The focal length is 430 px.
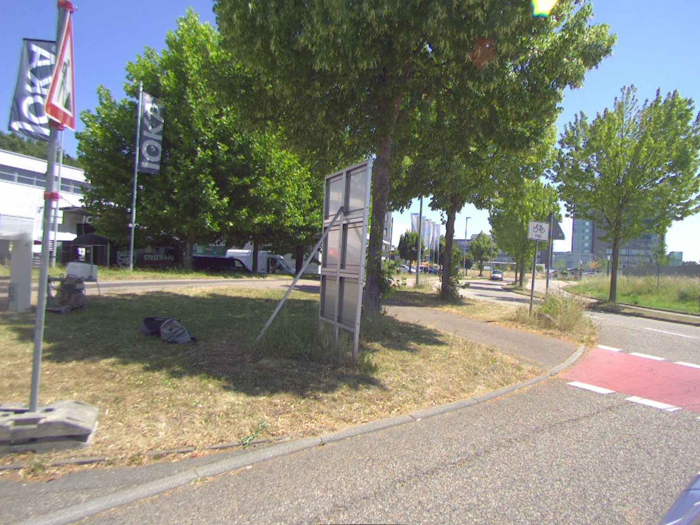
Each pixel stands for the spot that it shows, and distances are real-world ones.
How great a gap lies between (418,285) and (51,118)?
1807 cm

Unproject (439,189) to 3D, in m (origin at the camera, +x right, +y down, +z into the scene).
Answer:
(2.89, -2.26, 13.80)

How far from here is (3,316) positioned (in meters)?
6.94

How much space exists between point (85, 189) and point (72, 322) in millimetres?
14055

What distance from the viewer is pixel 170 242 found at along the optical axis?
20.3 metres

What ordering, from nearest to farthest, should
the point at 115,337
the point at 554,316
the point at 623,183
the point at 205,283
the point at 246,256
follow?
the point at 115,337, the point at 554,316, the point at 205,283, the point at 623,183, the point at 246,256

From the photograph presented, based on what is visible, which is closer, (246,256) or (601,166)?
(601,166)

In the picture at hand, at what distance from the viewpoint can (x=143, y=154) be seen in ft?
54.6

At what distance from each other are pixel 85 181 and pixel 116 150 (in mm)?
2299

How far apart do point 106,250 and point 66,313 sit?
40.7ft

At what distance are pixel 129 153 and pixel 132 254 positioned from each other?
5097mm

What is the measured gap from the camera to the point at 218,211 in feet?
55.4

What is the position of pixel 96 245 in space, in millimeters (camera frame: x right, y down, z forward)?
(-10590, -684, 18495)

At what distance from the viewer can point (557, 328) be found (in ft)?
30.4

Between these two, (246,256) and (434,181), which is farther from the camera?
(246,256)

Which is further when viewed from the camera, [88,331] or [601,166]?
[601,166]

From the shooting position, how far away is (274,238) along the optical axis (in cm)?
2213

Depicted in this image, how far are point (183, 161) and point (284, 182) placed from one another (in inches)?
168

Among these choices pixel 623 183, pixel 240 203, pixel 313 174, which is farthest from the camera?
pixel 623 183

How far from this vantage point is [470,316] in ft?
35.7

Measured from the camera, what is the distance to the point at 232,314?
27.5 ft

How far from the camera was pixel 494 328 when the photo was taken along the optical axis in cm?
913

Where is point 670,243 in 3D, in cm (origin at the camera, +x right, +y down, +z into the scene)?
(2334, -136, 3086)
